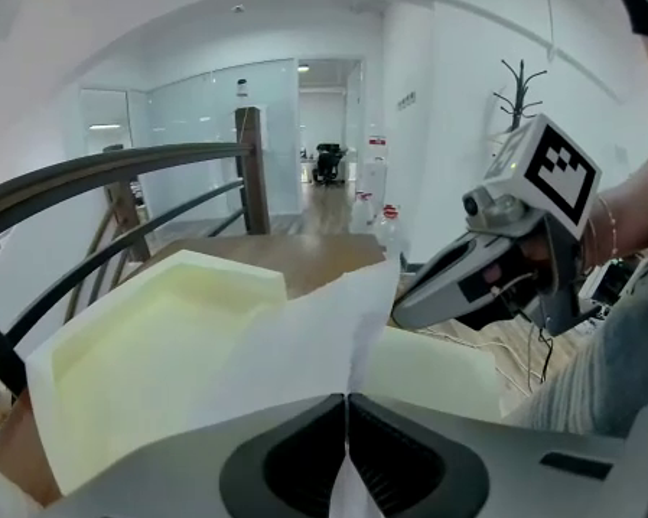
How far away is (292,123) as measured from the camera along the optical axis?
317.4cm

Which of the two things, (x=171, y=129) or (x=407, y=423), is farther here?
(x=171, y=129)

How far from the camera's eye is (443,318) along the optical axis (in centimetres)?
14.2

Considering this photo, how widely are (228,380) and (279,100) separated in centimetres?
384.1

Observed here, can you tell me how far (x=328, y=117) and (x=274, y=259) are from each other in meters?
4.694

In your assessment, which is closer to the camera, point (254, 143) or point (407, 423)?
point (407, 423)

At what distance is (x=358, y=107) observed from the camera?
308.4 cm

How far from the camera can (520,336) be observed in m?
1.077

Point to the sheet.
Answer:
[305, 336]

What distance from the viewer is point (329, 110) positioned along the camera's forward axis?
4098mm

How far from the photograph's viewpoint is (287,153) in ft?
11.051

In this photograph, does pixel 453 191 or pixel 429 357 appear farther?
pixel 453 191

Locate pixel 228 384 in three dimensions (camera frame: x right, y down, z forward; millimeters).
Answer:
(-102, 127, 196)

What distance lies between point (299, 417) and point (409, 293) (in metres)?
0.127

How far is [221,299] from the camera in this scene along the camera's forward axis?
0.326 metres

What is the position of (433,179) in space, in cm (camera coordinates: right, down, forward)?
(79.3, -60.8, 147.5)

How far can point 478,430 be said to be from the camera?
4.9 centimetres

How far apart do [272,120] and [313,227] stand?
5.966 ft
